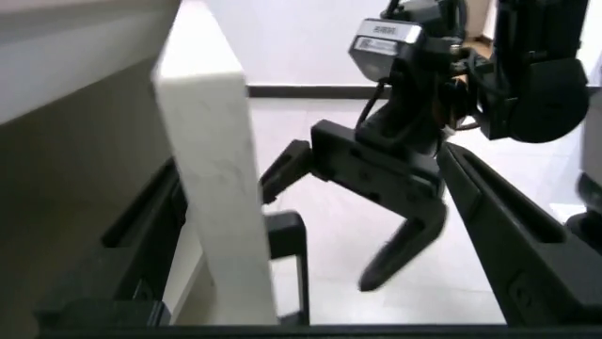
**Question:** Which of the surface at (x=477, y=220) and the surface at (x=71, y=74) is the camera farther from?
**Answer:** the surface at (x=71, y=74)

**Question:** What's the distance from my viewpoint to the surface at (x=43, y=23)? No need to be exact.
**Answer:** 23 cm

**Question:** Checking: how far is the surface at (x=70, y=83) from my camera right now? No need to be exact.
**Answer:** 27 cm

